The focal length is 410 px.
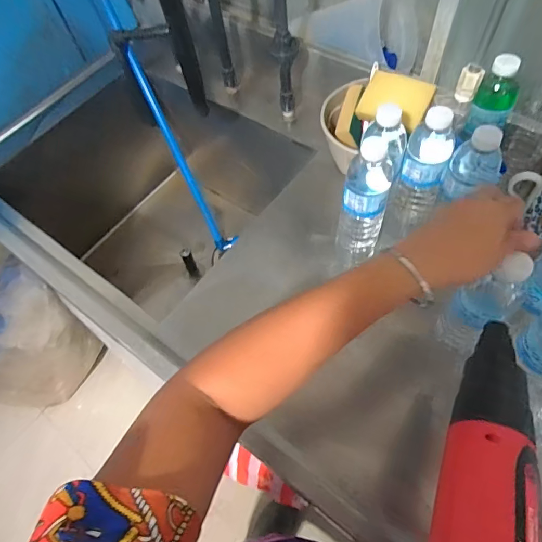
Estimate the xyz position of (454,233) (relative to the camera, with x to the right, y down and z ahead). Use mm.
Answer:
(160, -32, 358)

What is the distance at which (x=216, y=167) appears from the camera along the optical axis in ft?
3.714

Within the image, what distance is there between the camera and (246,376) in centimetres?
33.1

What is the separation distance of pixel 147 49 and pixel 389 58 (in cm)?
52.8

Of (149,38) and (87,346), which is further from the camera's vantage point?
(87,346)

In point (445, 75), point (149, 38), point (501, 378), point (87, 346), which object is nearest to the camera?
point (501, 378)

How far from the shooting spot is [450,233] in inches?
14.12

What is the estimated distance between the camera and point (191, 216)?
108.9 centimetres

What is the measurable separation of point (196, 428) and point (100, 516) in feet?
0.271

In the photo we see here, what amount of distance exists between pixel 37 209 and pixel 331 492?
0.790 m

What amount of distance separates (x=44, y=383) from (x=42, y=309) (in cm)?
31.5

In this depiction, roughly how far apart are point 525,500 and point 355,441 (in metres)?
0.484

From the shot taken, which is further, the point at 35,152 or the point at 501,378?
the point at 35,152

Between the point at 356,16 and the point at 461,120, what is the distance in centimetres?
27.0

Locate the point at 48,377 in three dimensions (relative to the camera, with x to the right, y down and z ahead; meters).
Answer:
(-0.651, 0.312, 1.197)

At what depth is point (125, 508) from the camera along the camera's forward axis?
0.748ft

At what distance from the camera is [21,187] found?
811 millimetres

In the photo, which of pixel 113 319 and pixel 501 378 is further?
pixel 113 319

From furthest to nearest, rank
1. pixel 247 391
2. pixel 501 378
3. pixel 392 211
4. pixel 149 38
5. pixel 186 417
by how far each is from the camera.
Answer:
pixel 149 38, pixel 392 211, pixel 501 378, pixel 247 391, pixel 186 417

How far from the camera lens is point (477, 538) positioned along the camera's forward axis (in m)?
0.273

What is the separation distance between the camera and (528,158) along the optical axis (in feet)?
1.932

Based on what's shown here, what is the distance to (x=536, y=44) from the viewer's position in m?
0.614

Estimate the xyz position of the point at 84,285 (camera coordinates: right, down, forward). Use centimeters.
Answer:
(-28.4, 2.3, 62.3)
